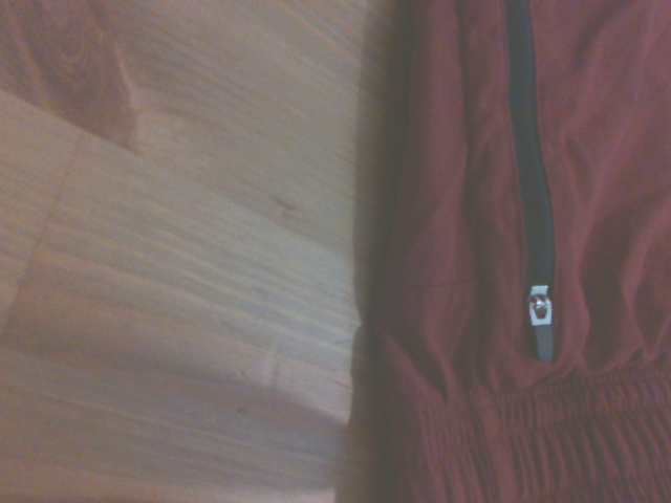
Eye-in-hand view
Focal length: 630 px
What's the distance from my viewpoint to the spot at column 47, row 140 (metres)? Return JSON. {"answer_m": 0.131}
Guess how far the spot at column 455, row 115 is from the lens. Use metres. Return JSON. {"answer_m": 0.179}
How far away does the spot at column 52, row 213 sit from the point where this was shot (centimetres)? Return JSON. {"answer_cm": 13.1}
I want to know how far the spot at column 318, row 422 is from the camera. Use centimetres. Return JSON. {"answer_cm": 16.8}
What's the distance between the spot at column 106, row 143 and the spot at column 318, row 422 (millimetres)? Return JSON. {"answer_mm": 87}
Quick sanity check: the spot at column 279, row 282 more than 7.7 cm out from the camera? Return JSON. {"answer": true}
